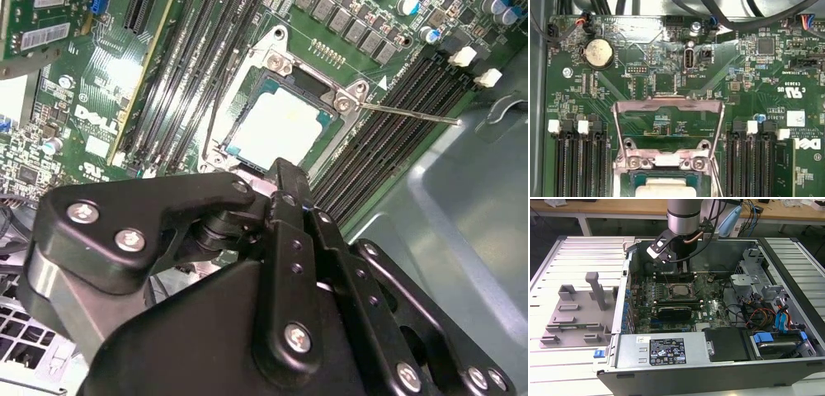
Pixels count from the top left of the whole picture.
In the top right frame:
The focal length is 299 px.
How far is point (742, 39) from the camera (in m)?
0.222
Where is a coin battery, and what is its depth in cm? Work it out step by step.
Location: (599, 52)
Edges: (590, 41), (607, 65)
Size in the image = √((607 - 590)² + (65 - 41)²) = 29 px
Actual size ≈ 2.2 cm
Depth = focal length × actual size / size in the image = 299 × 2.2 / 29 = 22.7 cm
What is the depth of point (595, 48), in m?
0.217
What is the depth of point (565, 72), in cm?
22.2
